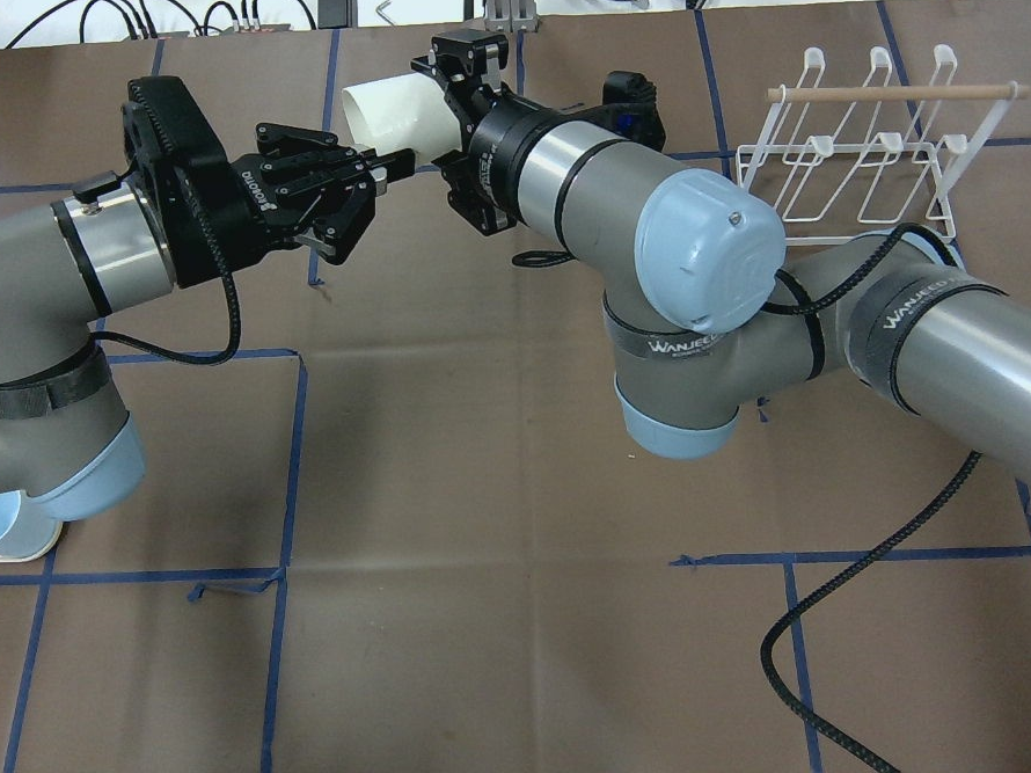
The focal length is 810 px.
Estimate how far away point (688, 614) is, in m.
0.764
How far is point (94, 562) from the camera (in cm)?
80.9
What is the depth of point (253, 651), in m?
0.768
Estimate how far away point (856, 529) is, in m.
0.781
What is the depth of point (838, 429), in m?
0.829
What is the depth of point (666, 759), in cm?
70.8
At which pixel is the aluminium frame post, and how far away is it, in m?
(510, 8), 1.036 m
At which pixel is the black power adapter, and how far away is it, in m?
(337, 1), 1.198 m
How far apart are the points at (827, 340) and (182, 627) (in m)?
0.641
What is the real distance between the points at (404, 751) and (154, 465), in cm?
38.9
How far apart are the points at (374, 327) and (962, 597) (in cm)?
64.3
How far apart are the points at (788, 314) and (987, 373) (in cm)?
12.2
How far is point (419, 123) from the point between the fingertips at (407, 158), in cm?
2.7
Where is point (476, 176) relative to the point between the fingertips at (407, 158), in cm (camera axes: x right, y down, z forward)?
5.4, 2.8, -6.6
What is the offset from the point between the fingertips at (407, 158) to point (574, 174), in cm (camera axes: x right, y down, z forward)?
11.1, 4.3, -14.1
